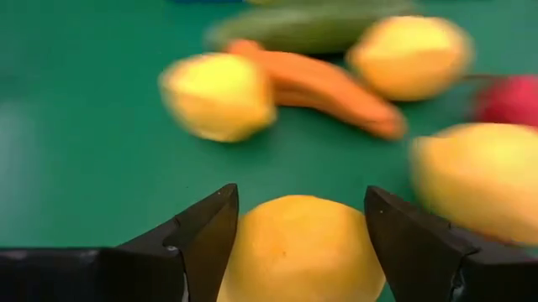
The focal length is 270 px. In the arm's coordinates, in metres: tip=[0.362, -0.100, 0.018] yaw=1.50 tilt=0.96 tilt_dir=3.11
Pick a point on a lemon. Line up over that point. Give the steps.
Lemon: pixel (300, 250)
Going straight down, the gripper lands at: (296, 201)
Error right in the image ≈ -0.001 m
Error up in the image ≈ -0.021 m
Image right, in the arm's axes = (cos(yaw), sin(yaw)) = (cos(1.50), sin(1.50)) = (0.071, 0.997)
Image up, in the arm's axes = (-sin(yaw), cos(yaw)) = (-0.997, 0.071)
Move = error right * image right + error up * image up = -0.001 * (0.071, 0.997) + (-0.021) * (-0.997, 0.071) = (0.021, -0.002) m
New position = tip + move = (0.362, -0.100) + (0.021, -0.002) = (0.383, -0.102) m
Distance to move = sqrt(0.021^2 + (-0.002)^2) = 0.021 m
Lined up to begin with (within 0.02 m)? 0.021 >= 0.02, so no
